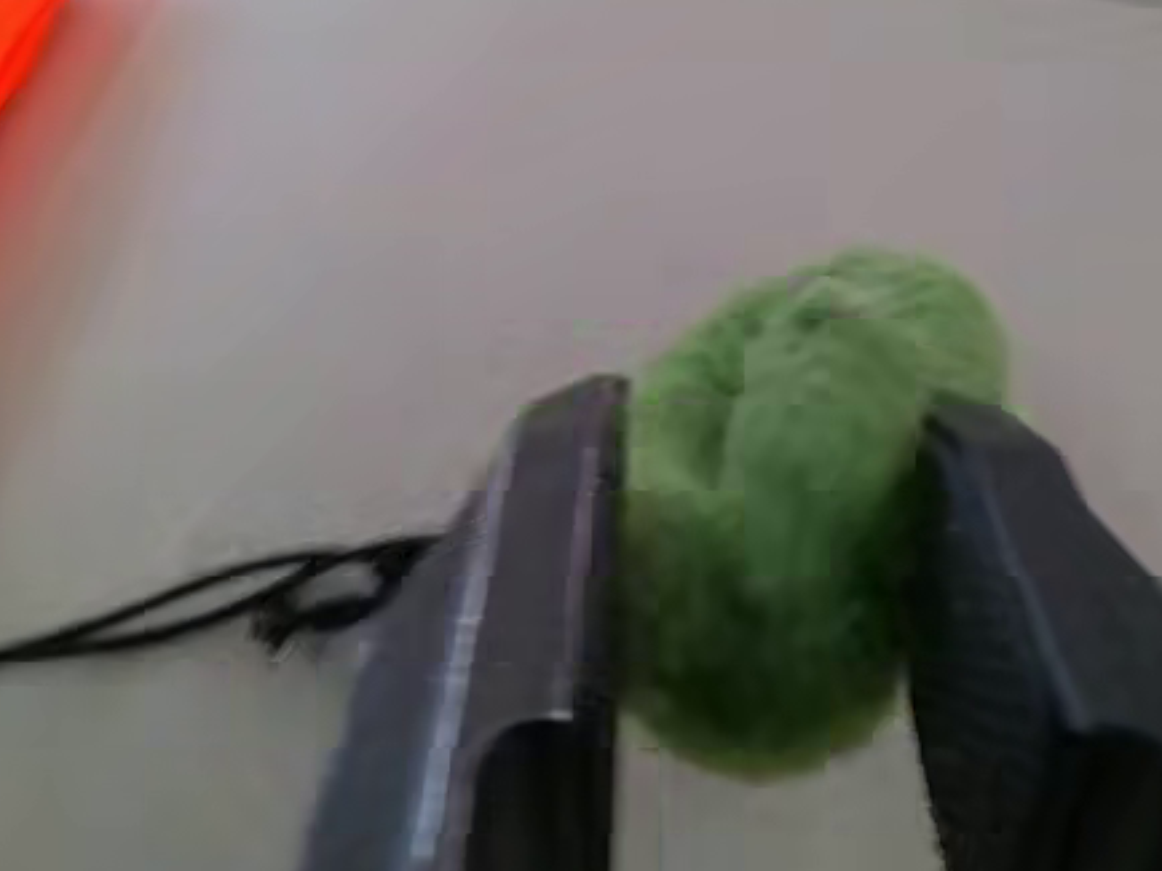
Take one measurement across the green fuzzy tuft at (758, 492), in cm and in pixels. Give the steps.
True size ≈ 2.4 cm
Opposite edges: (630, 445), (912, 548)
Size in pixels = √((912 − 630)² + (548 − 445)²) = 300 px
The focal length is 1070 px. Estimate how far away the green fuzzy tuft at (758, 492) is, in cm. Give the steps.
Depth = focal length × true size ÷ size in pixels = 1070 × 2.4 ÷ 300 = 8.6 cm
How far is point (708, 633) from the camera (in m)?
0.080
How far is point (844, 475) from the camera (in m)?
0.080
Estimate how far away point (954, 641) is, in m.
0.073
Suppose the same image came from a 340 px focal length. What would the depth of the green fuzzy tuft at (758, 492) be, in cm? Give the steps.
Depth = focal length × true size ÷ size in pixels = 340 × 2.4 ÷ 300 = 2.7 cm
